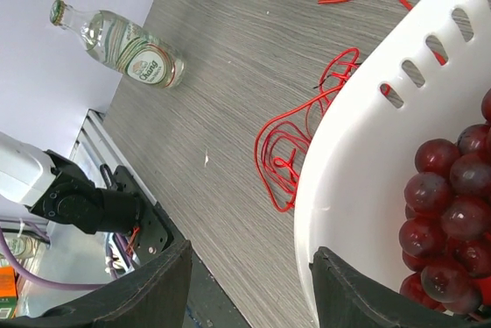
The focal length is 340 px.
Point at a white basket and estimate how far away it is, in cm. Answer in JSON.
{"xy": [357, 170], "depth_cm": 16.0}
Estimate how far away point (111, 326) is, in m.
0.068
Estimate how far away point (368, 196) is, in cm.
17.3
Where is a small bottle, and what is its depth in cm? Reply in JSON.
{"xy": [114, 41], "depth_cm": 42.0}
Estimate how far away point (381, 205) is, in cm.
18.1
